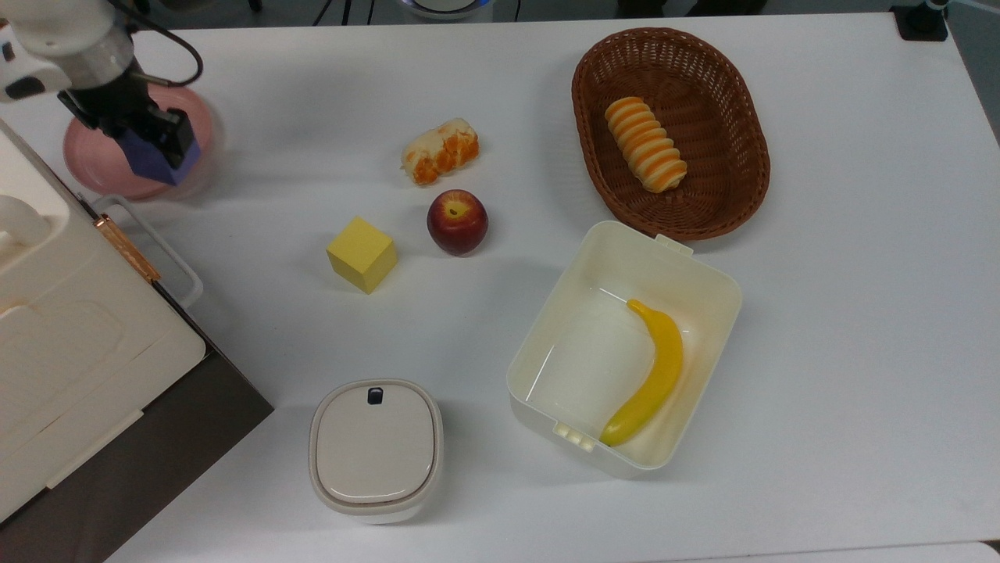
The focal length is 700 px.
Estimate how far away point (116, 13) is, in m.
0.648
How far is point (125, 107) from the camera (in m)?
0.709
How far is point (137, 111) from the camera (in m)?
0.732
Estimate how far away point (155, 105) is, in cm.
74.3
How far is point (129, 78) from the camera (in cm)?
69.6
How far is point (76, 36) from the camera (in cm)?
61.2
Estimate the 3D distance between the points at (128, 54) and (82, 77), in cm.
4.9
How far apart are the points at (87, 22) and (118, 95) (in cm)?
9.2
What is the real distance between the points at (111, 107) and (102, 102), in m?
0.010
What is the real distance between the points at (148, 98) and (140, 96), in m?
0.014
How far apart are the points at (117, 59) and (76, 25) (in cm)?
5.6
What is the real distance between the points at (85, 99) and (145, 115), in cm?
6.0
